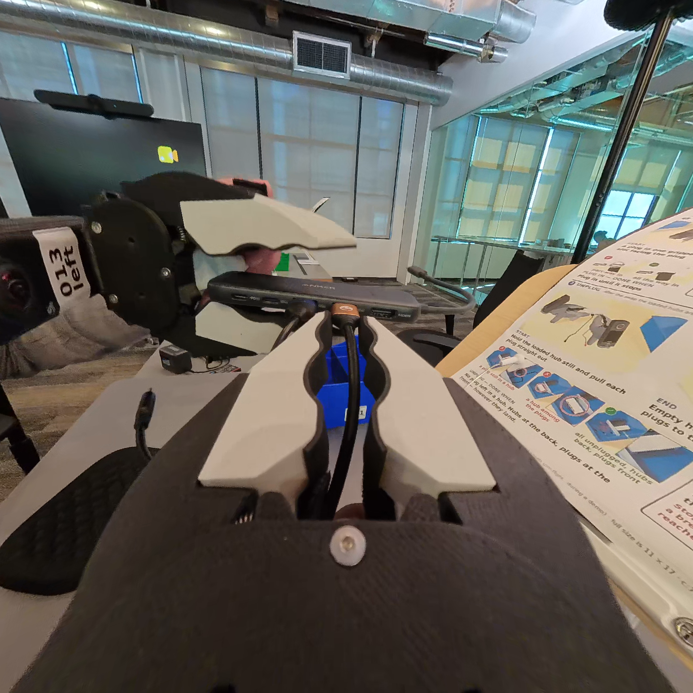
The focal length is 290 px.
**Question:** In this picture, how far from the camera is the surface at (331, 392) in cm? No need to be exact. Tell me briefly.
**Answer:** The surface at (331, 392) is at a depth of 49 centimeters.

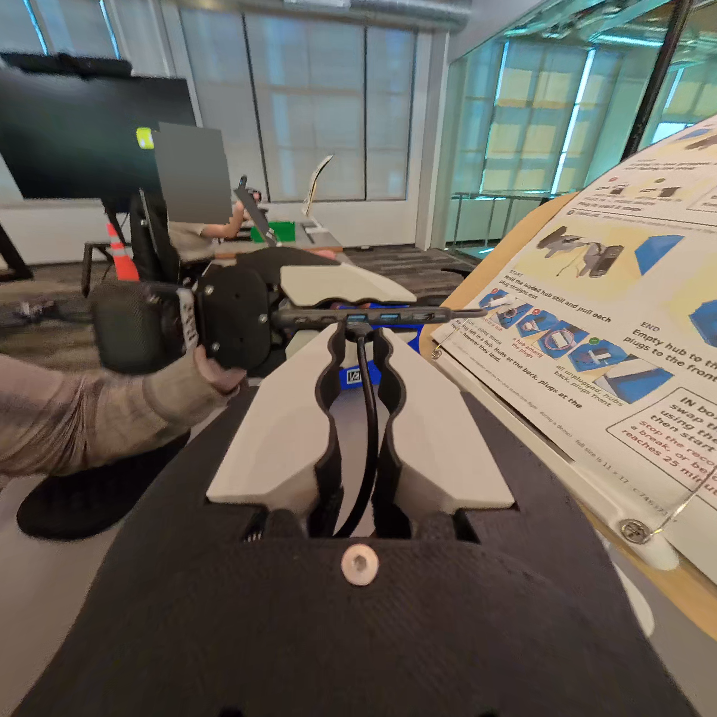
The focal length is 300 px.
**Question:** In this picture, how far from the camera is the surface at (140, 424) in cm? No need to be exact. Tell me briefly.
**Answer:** The surface at (140, 424) is at a depth of 33 centimeters.

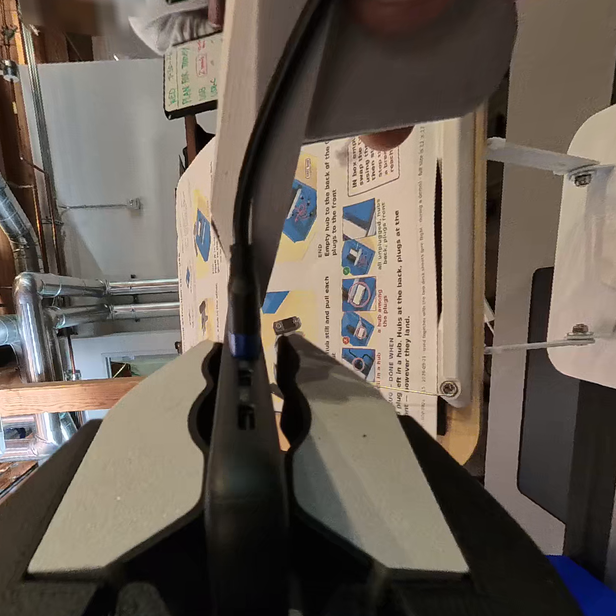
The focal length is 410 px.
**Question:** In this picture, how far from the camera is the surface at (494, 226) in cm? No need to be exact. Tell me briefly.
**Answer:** The surface at (494, 226) is at a depth of 189 centimeters.

